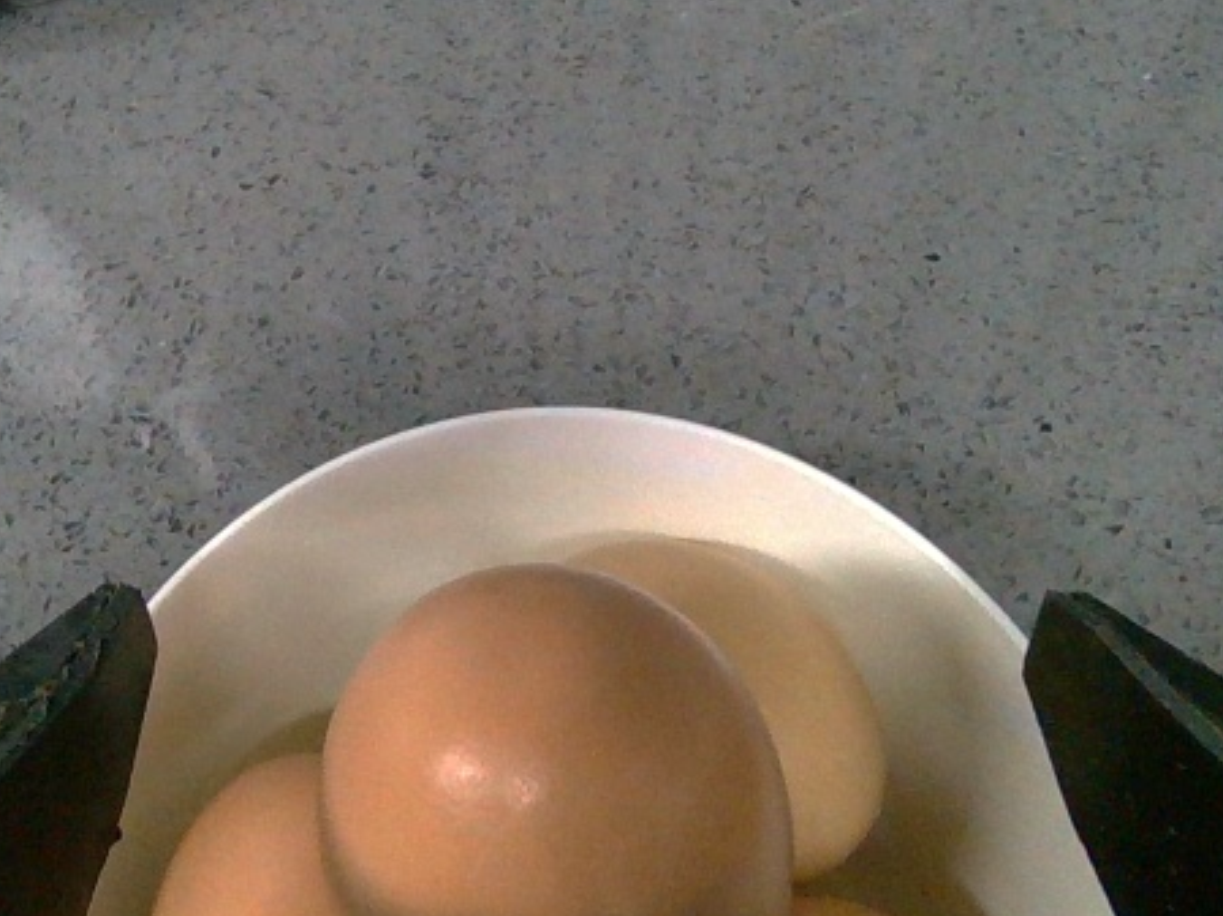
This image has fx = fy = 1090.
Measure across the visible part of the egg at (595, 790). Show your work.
Physical size ≈ 3.8 cm
Endpoints: (324, 790), (784, 790)
Apparent size = 784 − 324 = 460 px
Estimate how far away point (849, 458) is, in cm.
19.2
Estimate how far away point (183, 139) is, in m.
0.256
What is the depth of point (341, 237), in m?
0.233
